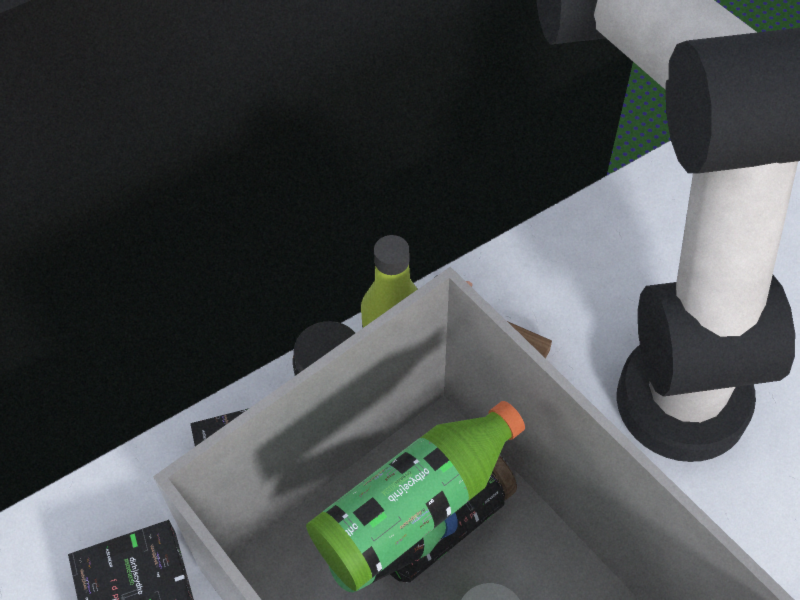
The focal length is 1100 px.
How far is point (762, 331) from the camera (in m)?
0.946
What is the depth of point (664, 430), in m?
1.058
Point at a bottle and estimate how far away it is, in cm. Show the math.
Position in the image: (411, 494)
Opposite edges: (326, 561), (516, 411)
Size in pixels = √((516 - 326)² + (561 - 411)²) = 242 px
Real size ≈ 19.3 cm
Distance from the camera = focal length · real size / size in pixels = 1100 · 19.3 / 242 = 87.7 cm
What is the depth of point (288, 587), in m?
1.013
